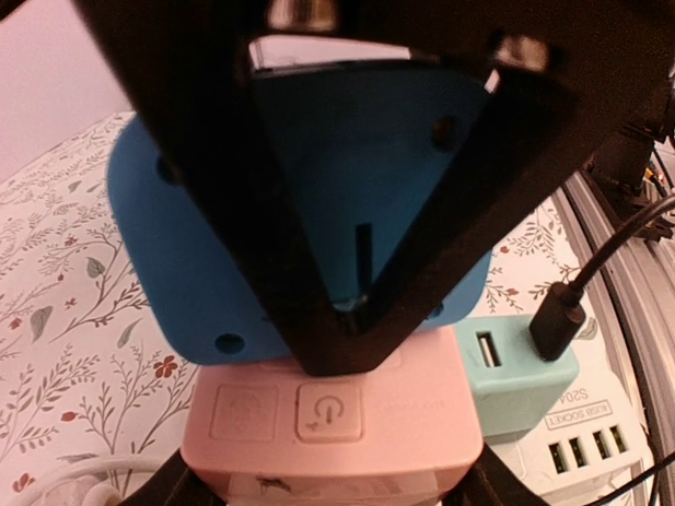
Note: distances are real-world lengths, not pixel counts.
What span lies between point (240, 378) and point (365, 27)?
0.221 feet

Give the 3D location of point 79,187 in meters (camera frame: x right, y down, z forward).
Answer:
(-0.295, -0.075, 0.353)

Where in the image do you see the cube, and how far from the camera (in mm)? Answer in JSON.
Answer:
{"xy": [335, 424], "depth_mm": 64}

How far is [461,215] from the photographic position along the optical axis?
0.05 m

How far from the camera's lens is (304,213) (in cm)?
5.5

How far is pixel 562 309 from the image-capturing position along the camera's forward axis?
0.263 feet

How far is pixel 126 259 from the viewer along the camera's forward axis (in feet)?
0.82

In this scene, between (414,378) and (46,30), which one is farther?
(46,30)

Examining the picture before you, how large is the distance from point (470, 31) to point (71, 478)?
0.680 feet

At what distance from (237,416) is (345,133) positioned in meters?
0.06

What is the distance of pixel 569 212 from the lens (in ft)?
0.96

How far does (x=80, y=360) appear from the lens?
0.18m

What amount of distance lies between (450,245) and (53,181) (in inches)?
19.76

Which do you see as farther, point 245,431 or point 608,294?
point 608,294

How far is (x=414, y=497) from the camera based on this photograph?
0.226 ft

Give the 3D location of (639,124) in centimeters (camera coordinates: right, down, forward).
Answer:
(29.0, -12.3, 26.3)

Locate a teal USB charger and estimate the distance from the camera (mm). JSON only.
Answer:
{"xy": [521, 371], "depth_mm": 85}

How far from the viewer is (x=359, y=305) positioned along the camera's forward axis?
0.07 m

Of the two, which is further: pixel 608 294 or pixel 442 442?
pixel 608 294
